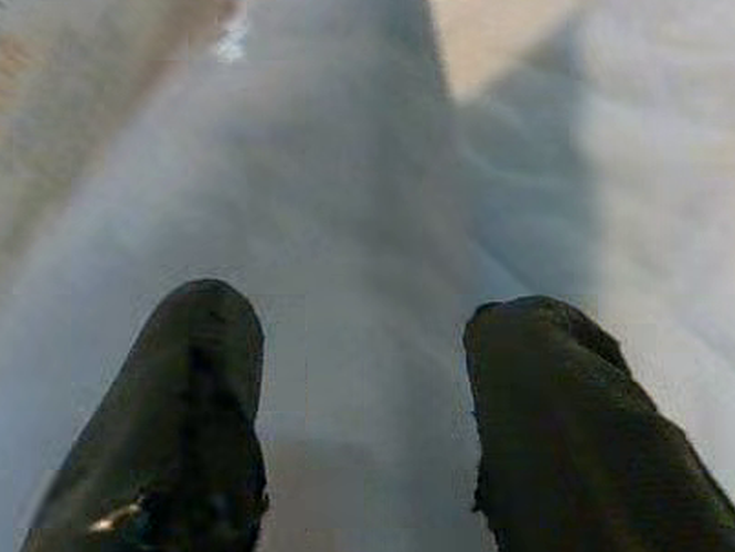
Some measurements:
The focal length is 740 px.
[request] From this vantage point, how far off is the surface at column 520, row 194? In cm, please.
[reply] Approximately 29.5 centimeters.
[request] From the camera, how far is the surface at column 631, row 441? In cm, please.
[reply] Maybe 6.9 centimeters.
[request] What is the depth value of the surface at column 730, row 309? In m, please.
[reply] The depth is 0.203 meters.
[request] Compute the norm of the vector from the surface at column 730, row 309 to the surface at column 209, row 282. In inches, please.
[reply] I'd say 6.2 inches.
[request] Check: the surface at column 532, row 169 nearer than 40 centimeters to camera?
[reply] Yep
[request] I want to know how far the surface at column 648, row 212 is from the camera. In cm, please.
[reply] Approximately 24.2 centimeters.
